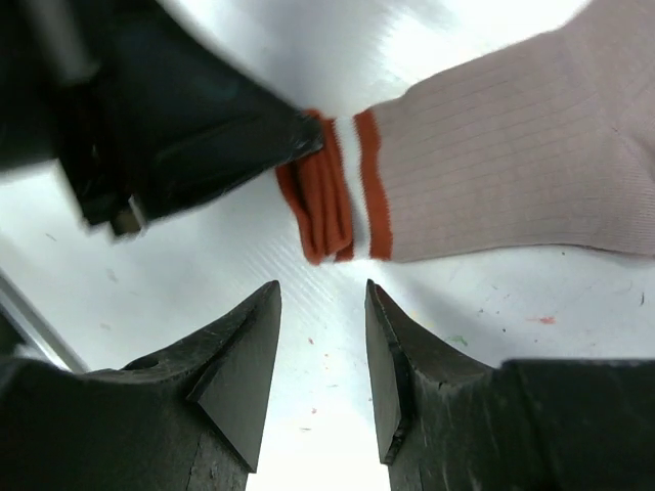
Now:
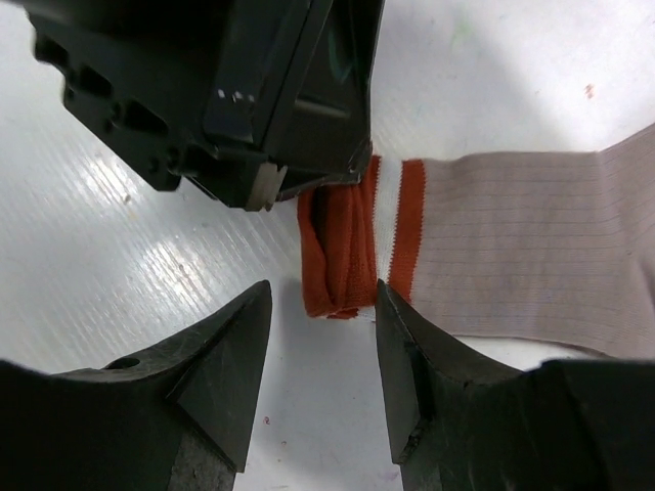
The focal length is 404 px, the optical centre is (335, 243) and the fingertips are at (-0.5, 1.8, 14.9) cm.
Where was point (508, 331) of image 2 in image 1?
[486, 243]
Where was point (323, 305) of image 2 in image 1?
[312, 256]
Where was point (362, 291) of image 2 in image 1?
[344, 237]
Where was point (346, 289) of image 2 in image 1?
[324, 241]
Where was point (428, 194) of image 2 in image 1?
[383, 138]
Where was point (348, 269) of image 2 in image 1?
[324, 225]
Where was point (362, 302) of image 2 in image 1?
[342, 246]
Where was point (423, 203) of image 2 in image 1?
[379, 147]
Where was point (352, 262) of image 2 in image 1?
[328, 217]
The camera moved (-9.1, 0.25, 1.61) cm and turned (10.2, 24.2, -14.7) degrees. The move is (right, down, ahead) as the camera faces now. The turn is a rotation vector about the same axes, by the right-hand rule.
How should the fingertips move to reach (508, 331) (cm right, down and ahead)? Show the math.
In image 1: (486, 243)
Lens distortion: small
Without the rotation = (486, 243) rotated by (-10.2, -24.2, 14.7) degrees = (298, 329)
Disparity in x = 298 - 508 = -210 px
Pixels from centre = 298 - 335 = -37 px
Depth = (focal length * move right - pixels from centre * move ahead) / disparity = (404 * (-9.1) - (-37) * 1.61) / (-210) = (-3676.4 - (-59.57)) / (-210) = -3616.83 / (-210) = 17.2 cm
Right of the camera = (x - centre x) * depth / focal length = (508 - 335) * 17.2 / 404 = 7.4 cm
Down from the camera = (y - centre y) * depth / focal length = (331 - 243) * 17.2 / 404 = 3.7 cm
From the fingertips = (right, down, depth) - fingertips = (7.4, 3.7, 17.2) - (-0.5, 1.8, 14.9) = (7.9, 1.9, 2.3) cm
Would the fingertips close on that exact spot? no
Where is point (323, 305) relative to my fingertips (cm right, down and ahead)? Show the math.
In image 1: (312, 256)
Lens distortion: small
Without the rotation = (312, 256) rotated by (-10.2, -24.2, 14.7) degrees = (111, 304)
Disparity in x = 111 - 323 = -212 px
Pixels from centre = 111 - 335 = -224 px
Depth = (focal length * move right - pixels from centre * move ahead) / disparity = (404 * (-9.1) - (-224) * 1.61) / (-212) = (-3676.4 - (-360.64)) / (-212) = -3315.76 / (-212) = 15.6 cm
Right of the camera = (x - centre x) * depth / focal length = (323 - 335) * 15.6 / 404 = -0.5 cm
Down from the camera = (y - centre y) * depth / focal length = (305 - 243) * 15.6 / 404 = 2.4 cm
From the fingertips = (right, down, depth) - fingertips = (-0.5, 2.4, 15.6) - (-0.5, 1.8, 14.9) = (0.0, 0.6, 0.7) cm
Would the fingertips close on that exact spot? yes
